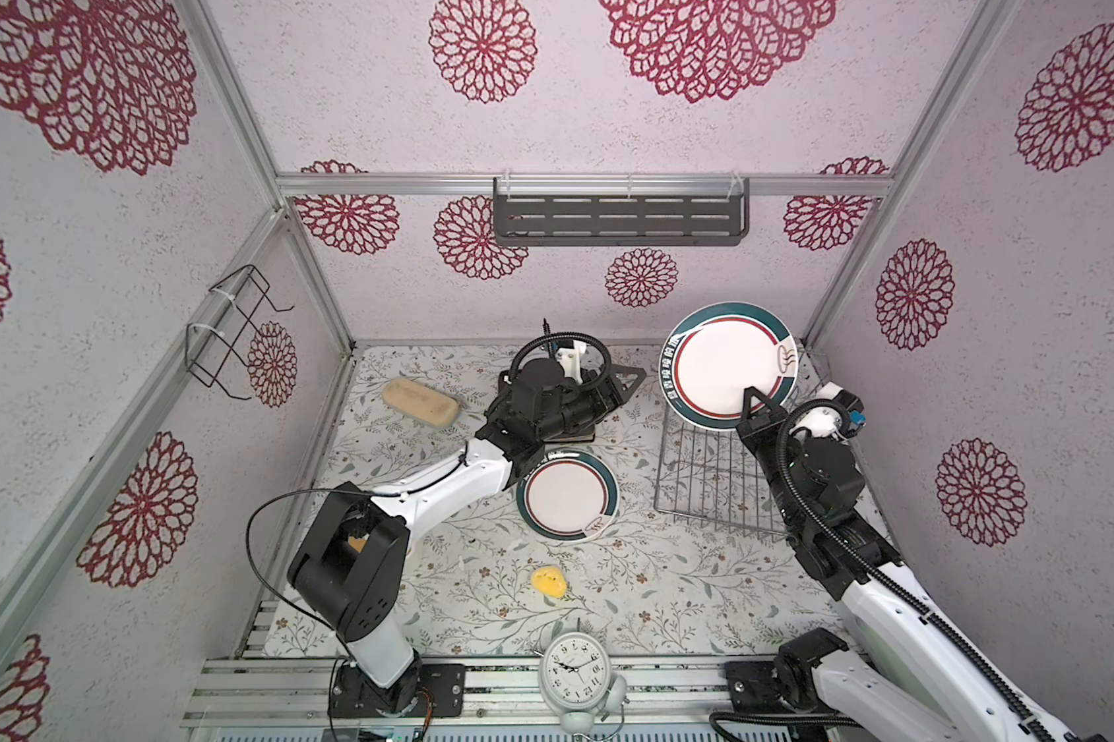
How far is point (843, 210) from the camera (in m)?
1.01
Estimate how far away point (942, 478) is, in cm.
87.8
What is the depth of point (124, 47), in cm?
62.8
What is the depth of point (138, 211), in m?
0.65
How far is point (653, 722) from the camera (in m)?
0.74
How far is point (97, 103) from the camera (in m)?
0.59
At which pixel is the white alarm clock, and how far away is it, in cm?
(576, 678), 73.4 cm
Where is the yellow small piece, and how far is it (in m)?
(549, 581), 0.841 m
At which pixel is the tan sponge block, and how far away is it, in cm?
(408, 397), 107.6 cm
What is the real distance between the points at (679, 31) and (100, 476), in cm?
100.1
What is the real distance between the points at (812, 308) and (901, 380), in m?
0.31
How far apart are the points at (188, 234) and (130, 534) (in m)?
0.43
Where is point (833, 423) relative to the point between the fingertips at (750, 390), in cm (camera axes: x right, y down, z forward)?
6.7, 4.2, -9.9
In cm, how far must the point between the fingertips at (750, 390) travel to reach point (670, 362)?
12.8
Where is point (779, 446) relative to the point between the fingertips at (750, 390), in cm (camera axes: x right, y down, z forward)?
-3.6, 6.3, -17.4
